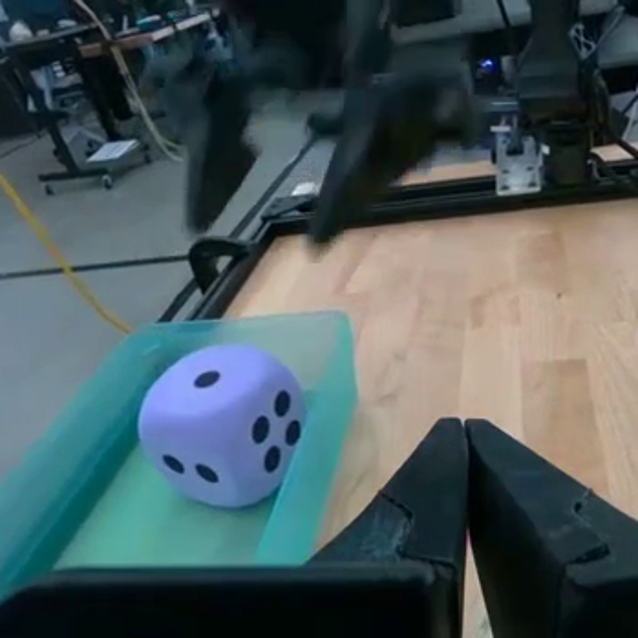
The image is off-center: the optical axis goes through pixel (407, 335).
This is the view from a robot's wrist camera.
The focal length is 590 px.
**Question:** Estimate the position of the purple die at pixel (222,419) with respect to the gripper's fingertips: three numbers x, y, z in centimeters, camera axes x forward, y left, z up.
**Answer:** 23.2, 11.7, -3.0

